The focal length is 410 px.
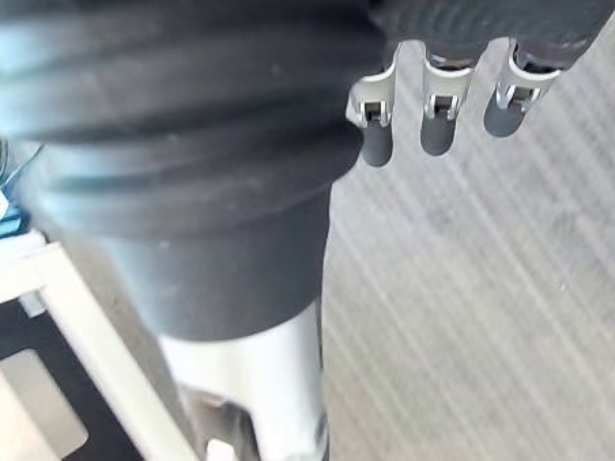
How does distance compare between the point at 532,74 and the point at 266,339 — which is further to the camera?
the point at 532,74

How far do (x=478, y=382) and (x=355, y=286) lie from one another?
0.270m

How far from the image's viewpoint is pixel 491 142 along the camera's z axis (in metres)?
0.562

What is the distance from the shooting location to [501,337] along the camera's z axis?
63.7cm

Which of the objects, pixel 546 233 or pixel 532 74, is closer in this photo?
pixel 532 74

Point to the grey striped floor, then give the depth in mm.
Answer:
(532,339), 611 mm

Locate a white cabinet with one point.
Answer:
[112, 366]

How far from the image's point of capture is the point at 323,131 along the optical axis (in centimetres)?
6.3

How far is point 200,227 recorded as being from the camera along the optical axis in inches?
2.42

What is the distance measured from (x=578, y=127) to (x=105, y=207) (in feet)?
1.950

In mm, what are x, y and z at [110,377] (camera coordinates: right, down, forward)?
(-559, 423, 1228)

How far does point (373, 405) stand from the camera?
823 mm

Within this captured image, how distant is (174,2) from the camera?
50mm

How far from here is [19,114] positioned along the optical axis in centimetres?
5.8

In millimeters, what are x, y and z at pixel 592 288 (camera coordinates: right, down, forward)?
(405, 84, 546)

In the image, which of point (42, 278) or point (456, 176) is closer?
point (456, 176)

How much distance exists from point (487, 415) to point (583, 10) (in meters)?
0.759

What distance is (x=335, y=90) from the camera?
0.063 metres

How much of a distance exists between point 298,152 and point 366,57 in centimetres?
1.9
